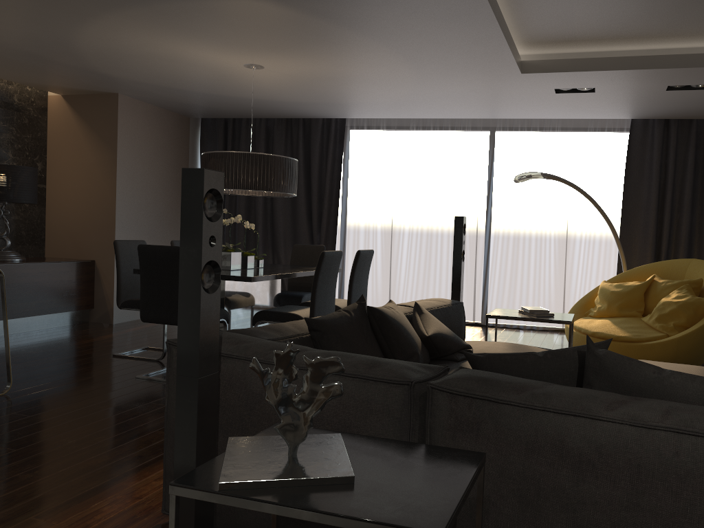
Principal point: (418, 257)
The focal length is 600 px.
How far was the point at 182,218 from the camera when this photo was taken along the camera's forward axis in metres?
1.68

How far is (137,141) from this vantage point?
6849 mm

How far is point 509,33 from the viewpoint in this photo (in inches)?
172

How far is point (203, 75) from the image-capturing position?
5.58 metres

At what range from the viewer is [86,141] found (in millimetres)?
6645

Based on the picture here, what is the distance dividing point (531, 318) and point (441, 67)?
221 cm

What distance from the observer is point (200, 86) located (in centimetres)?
605

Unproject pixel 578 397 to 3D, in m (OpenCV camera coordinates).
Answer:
(0.44, 0.38, 1.65)

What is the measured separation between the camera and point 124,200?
668 cm

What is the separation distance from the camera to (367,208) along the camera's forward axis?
25.8 ft

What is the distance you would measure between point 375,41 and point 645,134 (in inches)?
149

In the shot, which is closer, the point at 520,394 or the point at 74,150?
the point at 520,394

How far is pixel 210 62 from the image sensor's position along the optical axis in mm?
5147

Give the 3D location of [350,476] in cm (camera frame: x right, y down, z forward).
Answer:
(-15, 48, 132)

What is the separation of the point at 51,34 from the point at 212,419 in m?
4.12

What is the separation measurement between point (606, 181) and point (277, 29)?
446 centimetres

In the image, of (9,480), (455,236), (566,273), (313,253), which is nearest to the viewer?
(9,480)

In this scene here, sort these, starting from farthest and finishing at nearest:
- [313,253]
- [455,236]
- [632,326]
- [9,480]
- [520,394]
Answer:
[313,253]
[632,326]
[455,236]
[9,480]
[520,394]

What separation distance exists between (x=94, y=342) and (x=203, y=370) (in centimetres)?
454

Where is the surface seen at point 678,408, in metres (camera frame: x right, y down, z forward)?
(0.68, 0.39, 1.58)

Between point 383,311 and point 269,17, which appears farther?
point 269,17

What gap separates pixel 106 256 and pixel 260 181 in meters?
2.80

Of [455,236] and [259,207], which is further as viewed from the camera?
[259,207]
